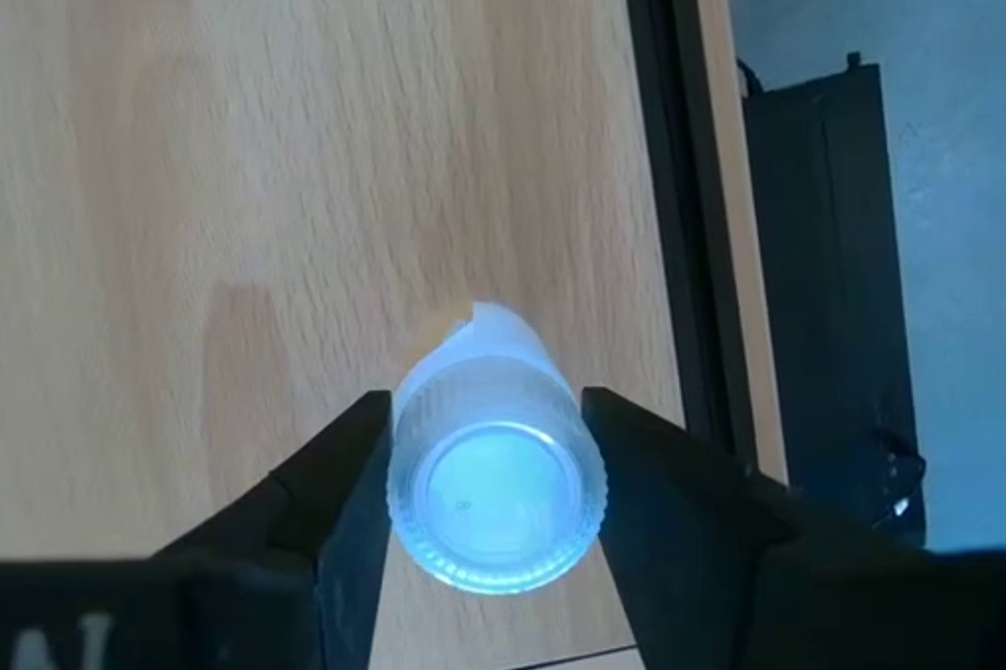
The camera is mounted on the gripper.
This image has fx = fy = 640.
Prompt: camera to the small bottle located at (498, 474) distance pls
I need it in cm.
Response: Depth: 9cm.

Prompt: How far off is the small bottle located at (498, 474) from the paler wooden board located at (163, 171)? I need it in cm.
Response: Best guess: 10cm.

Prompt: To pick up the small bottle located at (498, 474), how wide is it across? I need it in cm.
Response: 3cm wide.

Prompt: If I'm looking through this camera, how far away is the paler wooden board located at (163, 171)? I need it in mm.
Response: 144mm from the camera.

